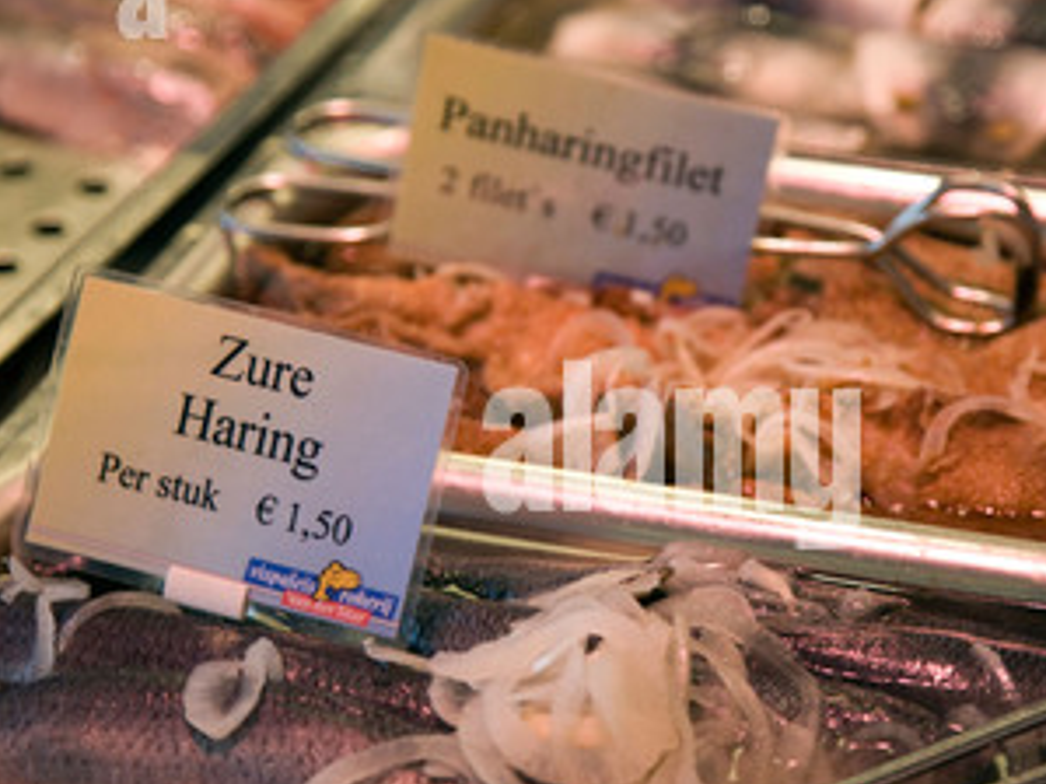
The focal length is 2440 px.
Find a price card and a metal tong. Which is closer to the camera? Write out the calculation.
Price card: at (243, 456), depth ≈ 54.2 cm
Metal tong: at (781, 225), depth ≈ 68.6 cm
Depths: 54.2 < 68.6
Answer: price card
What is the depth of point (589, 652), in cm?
52.5
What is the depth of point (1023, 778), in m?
0.508
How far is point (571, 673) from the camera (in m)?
0.516
